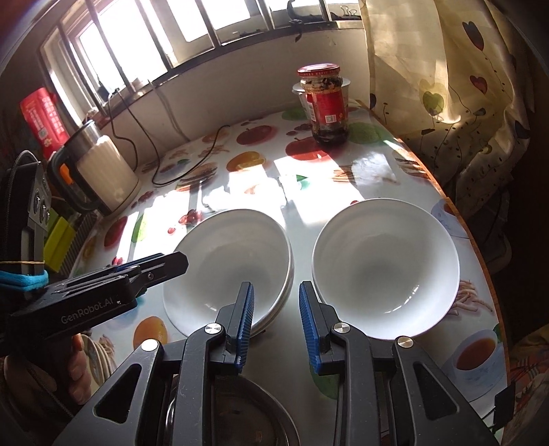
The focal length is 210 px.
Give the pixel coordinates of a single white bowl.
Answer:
(384, 268)

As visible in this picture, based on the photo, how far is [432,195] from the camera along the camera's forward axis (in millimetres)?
209

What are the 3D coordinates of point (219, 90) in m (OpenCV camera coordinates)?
(-0.141, -0.369, 0.443)

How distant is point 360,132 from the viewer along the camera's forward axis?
0.331m

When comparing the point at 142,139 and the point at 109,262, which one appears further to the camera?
the point at 142,139

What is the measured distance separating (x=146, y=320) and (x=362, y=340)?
26.1 cm

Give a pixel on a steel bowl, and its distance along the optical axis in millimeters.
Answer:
(247,414), 134 millimeters

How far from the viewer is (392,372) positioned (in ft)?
0.188

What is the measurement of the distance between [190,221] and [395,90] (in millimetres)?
479

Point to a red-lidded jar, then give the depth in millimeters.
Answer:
(323, 103), 267 millimeters

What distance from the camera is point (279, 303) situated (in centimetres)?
12.3

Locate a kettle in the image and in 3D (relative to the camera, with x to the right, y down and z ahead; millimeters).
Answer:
(99, 171), at (-396, -141, 342)

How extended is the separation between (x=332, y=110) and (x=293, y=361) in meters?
0.328

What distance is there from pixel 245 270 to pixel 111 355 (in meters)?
0.254

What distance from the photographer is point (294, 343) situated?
0.551 feet

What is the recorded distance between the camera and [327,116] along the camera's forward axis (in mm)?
283

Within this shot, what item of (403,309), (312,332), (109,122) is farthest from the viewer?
(109,122)

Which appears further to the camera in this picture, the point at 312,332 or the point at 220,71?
the point at 220,71

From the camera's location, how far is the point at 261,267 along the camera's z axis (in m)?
0.172

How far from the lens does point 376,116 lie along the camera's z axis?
36.4cm

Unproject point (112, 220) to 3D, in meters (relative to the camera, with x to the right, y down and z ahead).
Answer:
(-0.399, -0.032, 0.412)
